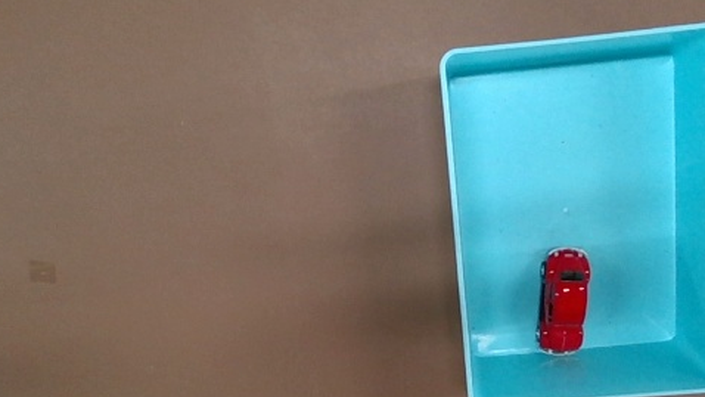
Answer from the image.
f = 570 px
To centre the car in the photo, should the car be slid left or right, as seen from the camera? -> Left
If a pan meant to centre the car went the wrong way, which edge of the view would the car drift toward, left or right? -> Right
